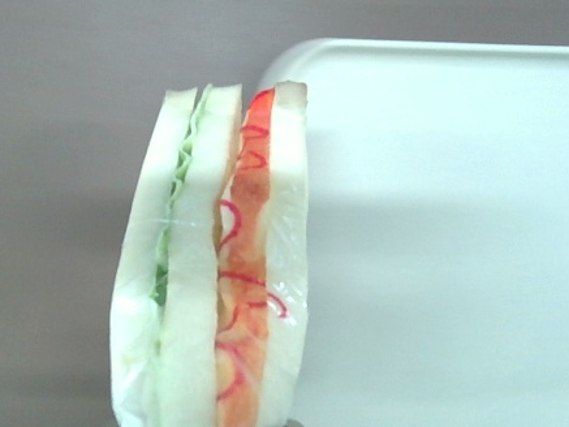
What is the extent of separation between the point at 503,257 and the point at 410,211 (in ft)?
0.20

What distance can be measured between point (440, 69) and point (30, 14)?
8.08 inches

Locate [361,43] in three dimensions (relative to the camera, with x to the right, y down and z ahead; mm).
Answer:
(38, -84, 257)

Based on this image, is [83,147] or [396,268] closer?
[83,147]

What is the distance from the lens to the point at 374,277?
28.3 centimetres

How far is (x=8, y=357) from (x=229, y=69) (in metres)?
0.20

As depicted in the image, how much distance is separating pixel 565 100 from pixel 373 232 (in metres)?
0.12

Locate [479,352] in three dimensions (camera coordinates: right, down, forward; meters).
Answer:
(0.113, 0.081, 0.299)

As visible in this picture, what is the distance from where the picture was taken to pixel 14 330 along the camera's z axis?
269 mm

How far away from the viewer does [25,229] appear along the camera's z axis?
25.9 cm

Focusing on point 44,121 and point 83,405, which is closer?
point 44,121

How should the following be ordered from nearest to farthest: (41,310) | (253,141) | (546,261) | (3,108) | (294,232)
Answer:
(294,232), (253,141), (3,108), (41,310), (546,261)

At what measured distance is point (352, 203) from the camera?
274 millimetres

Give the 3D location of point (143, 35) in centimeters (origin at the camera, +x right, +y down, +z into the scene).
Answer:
(-7.0, -8.8, 24.8)

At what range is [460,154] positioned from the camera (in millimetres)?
275

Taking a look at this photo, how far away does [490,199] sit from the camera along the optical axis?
281 millimetres

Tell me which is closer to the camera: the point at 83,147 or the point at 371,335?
the point at 83,147

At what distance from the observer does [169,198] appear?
0.13m

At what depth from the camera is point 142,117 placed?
255 mm

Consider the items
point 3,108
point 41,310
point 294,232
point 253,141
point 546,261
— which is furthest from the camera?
point 546,261

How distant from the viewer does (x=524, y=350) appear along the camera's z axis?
30.2 cm

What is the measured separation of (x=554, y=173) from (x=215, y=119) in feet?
0.68
